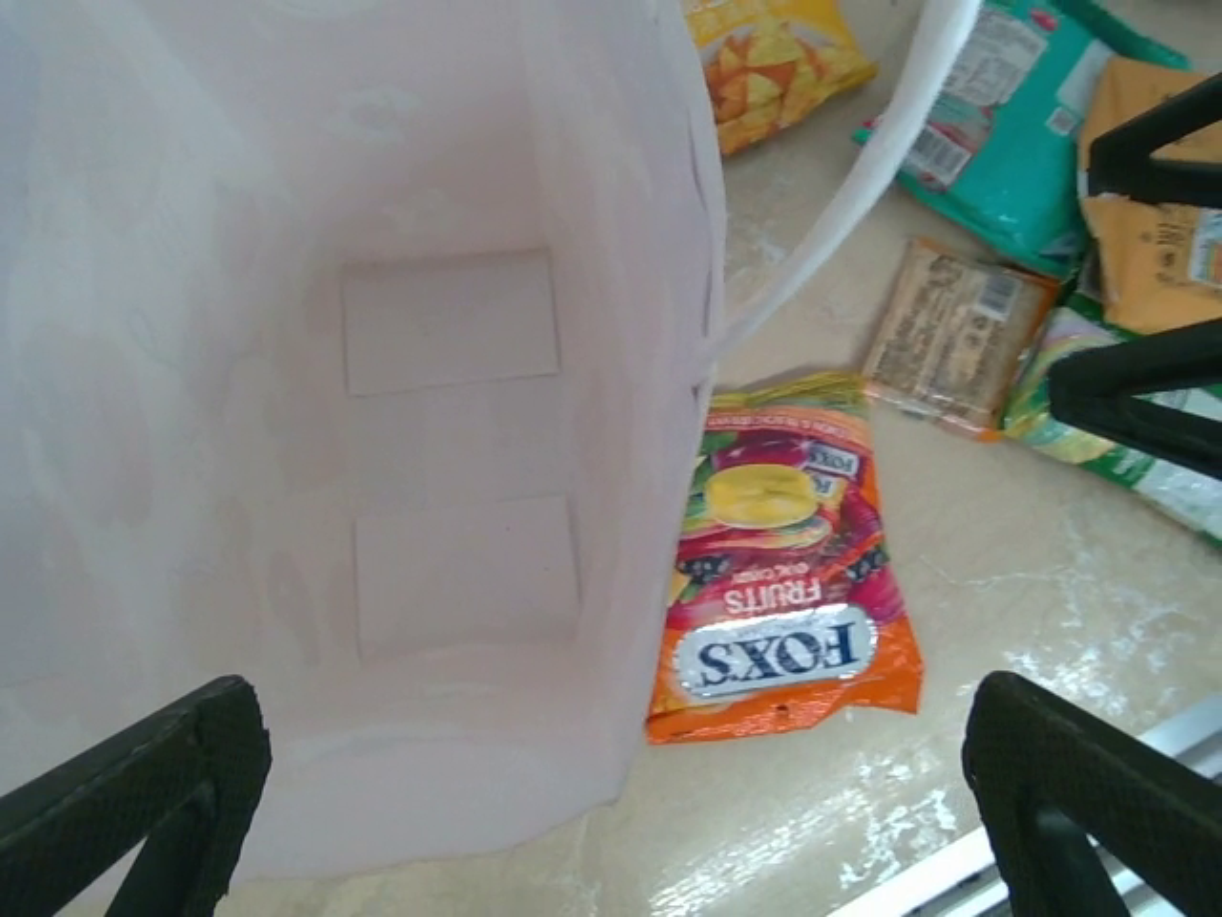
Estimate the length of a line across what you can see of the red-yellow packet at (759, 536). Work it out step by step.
Actual size ≈ 16.3 cm
Opposite edges: (738, 394), (789, 728)
Size in pixels = √((789 - 738)² + (728 - 394)²) = 338 px
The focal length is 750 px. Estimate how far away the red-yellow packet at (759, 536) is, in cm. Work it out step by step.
Distance = focal length × actual size / size in pixels = 750 × 16.3 / 338 = 36.2 cm
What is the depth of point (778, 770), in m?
0.362
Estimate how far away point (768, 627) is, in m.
0.346
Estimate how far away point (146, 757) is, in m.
0.069
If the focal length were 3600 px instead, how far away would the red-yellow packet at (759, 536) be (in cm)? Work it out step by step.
Distance = focal length × actual size / size in pixels = 3600 × 16.3 / 338 = 173.6 cm
